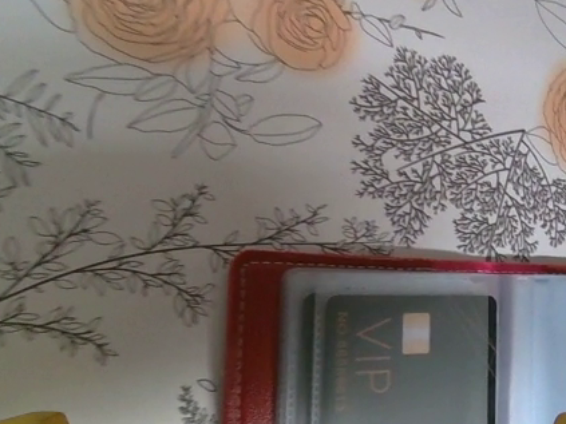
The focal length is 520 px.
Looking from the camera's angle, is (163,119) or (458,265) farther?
(458,265)

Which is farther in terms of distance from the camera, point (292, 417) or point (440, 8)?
point (440, 8)

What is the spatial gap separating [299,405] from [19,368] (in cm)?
6.8

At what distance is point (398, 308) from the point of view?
0.147m

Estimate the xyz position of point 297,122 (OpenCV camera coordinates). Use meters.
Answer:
(0.004, -0.025, 0.145)

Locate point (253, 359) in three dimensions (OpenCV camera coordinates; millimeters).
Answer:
(-8, 38, 134)

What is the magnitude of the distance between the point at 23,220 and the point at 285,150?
0.066 metres

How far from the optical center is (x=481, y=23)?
166mm

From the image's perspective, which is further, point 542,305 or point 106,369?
point 542,305

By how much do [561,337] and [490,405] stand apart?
35mm

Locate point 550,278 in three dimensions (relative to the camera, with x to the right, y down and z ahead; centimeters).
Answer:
(8.9, 2.2, 16.5)

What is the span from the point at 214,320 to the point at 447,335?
0.228 ft

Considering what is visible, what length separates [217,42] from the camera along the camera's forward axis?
141 millimetres

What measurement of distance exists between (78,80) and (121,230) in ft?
0.122

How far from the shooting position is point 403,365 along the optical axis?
0.146 meters

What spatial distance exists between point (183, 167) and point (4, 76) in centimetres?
4.5

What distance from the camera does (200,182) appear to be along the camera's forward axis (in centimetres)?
13.6

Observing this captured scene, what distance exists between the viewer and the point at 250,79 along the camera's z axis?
5.61 inches

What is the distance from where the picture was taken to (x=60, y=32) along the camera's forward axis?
0.130 meters

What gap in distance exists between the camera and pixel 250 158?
5.53 inches

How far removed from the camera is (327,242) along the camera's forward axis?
0.144 meters
